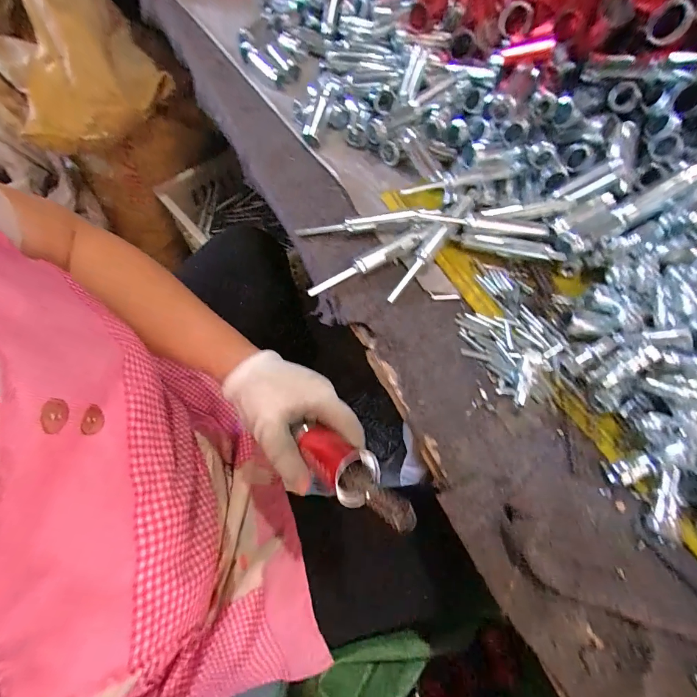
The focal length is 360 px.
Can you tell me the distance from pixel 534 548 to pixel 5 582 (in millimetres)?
290

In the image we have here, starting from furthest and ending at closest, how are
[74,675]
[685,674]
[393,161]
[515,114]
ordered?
[393,161] > [515,114] > [685,674] > [74,675]

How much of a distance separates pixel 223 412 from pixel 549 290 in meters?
0.42

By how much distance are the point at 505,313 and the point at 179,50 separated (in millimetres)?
663

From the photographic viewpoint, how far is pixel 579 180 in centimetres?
38.5

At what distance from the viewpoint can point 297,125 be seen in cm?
46.6

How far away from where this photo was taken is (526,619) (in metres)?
0.25

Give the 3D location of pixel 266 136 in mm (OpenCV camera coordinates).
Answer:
(-108, -280, 477)

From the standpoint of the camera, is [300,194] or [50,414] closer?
[50,414]

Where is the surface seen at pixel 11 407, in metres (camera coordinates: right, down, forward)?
(-0.144, 0.025, 0.155)

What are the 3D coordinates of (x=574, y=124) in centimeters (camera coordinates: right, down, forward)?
(24.6, -24.3, 39.4)

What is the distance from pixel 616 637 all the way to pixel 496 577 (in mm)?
85

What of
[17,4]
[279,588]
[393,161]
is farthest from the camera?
[17,4]

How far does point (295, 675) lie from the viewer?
1.218 ft

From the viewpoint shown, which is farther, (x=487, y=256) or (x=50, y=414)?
(x=487, y=256)

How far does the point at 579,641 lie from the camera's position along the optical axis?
247 millimetres

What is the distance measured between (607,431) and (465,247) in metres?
0.22

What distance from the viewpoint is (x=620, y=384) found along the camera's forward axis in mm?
321

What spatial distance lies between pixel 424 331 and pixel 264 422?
179 mm

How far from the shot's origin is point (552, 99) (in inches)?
15.53

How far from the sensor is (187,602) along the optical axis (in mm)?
225

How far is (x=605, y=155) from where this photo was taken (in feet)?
1.23

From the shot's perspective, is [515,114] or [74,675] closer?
[74,675]
